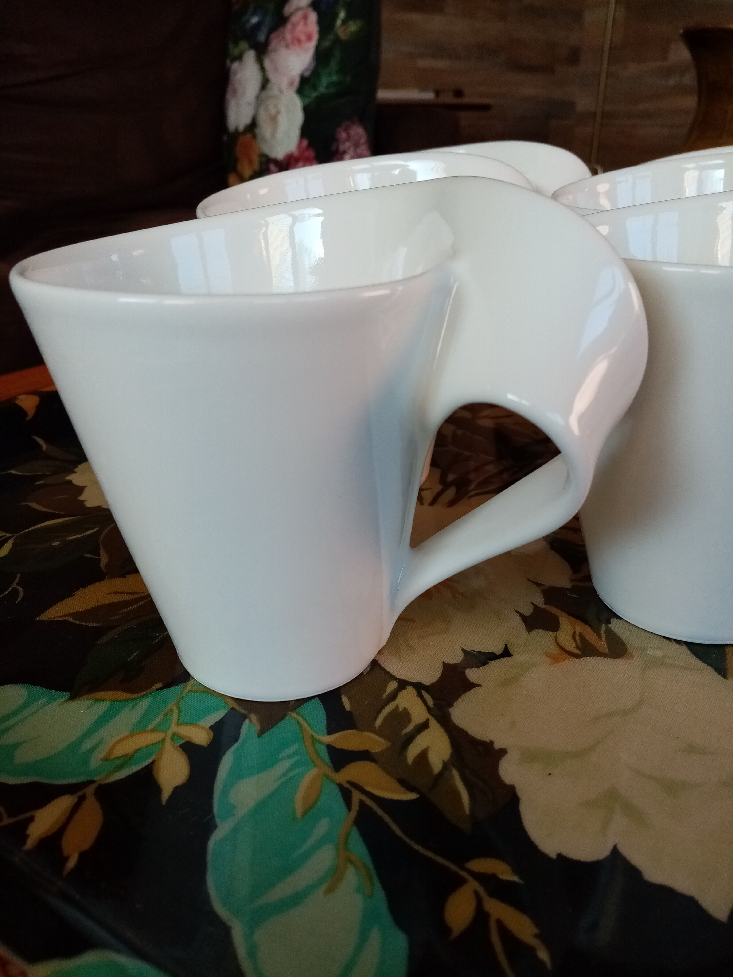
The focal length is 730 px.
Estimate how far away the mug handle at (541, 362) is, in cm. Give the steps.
Endpoints: (467, 182), (409, 600)
True span ≈ 9.3 cm
Span in the image = √((467 - 409)² + (600 - 182)²) = 422 px
Distance from the camera = focal length · true span / span in the image = 730 · 9.3 / 422 = 16.1 cm
